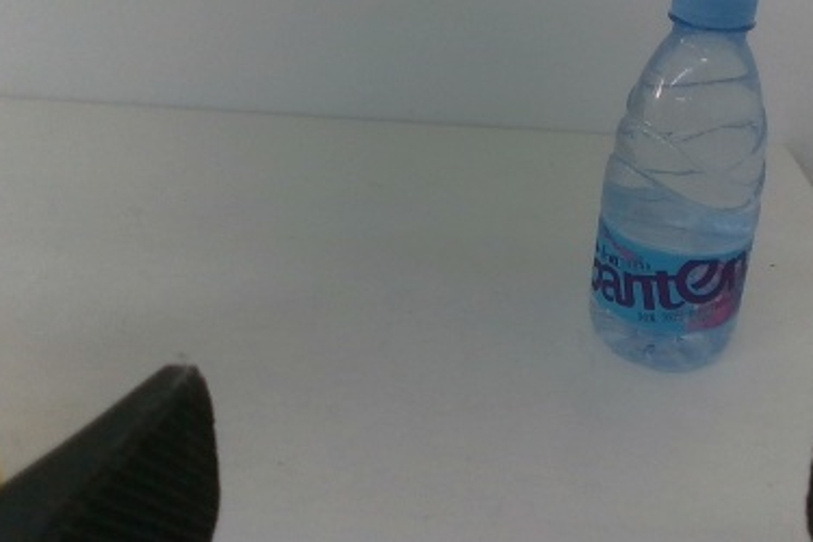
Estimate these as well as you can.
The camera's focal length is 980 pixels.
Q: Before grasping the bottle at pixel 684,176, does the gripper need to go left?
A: no
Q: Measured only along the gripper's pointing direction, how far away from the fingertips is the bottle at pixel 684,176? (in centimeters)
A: The remaining forward travel before the fingers are even with the bottle at pixel 684,176 is 24.8 cm.
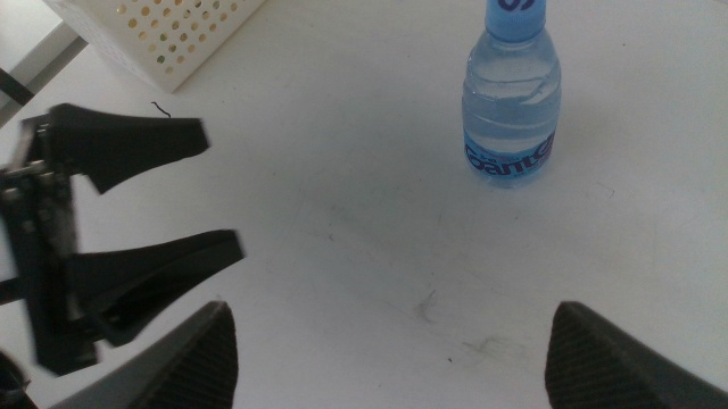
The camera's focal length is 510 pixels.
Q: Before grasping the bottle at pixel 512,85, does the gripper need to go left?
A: no
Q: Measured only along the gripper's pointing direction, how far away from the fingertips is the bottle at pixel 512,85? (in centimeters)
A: The remaining forward travel before the fingers are even with the bottle at pixel 512,85 is 20.5 cm.
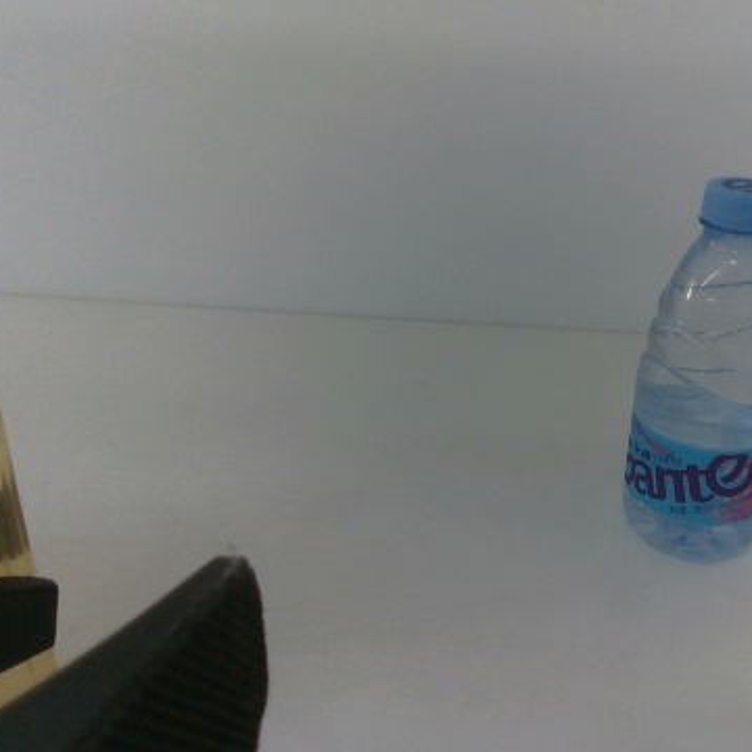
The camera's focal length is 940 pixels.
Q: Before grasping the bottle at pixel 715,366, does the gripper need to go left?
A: no
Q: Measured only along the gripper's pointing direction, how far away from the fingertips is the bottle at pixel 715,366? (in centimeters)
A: The remaining forward travel before the fingers are even with the bottle at pixel 715,366 is 24.7 cm.
